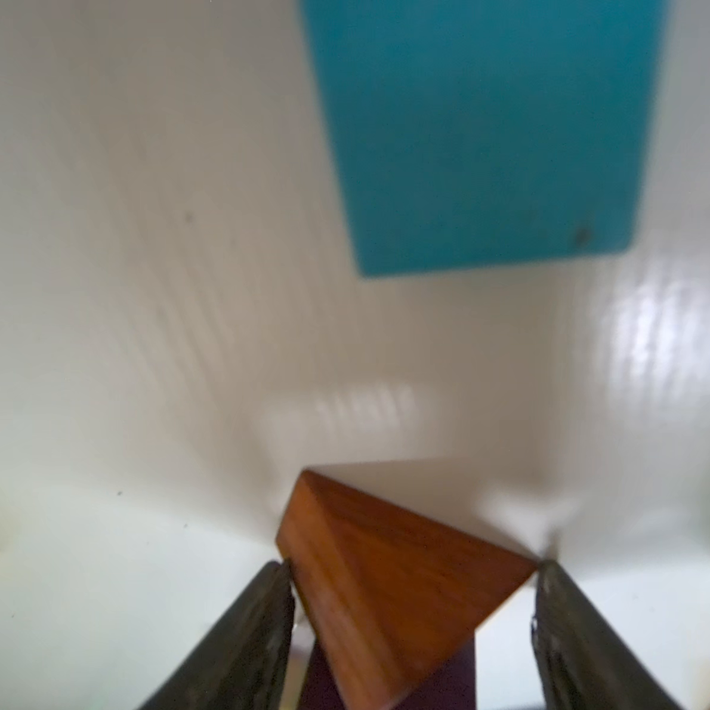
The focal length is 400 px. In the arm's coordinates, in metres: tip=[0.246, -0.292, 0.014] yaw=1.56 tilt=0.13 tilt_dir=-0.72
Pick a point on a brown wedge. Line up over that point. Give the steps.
Brown wedge: at (386, 595)
Going straight down, the gripper lands at: (413, 583)
Offset right in the picture ~ -0.004 m
Offset up in the picture ~ 0.016 m, after correcting for the viewing angle (in raw pixels, the point is below the landing spot)
Picture right, in the arm's axes = (cos(yaw), sin(yaw)) = (cos(1.56), sin(1.56)) = (0.011, 1.000)
Picture up, in the arm's axes = (-sin(yaw), cos(yaw)) = (-1.000, 0.011)
Move = offset right * picture right + offset up * picture up = -0.004 * (0.011, 1.000) + 0.016 * (-1.000, 0.011) = (-0.016, -0.004) m
New position = tip + move = (0.246, -0.292) + (-0.016, -0.004) = (0.230, -0.296) m
Length of the move = sqrt((-0.016)**2 + (-0.004)**2) = 0.016 m
Lined up before the move (within 0.02 m)? 0.016 < 0.02, so yes
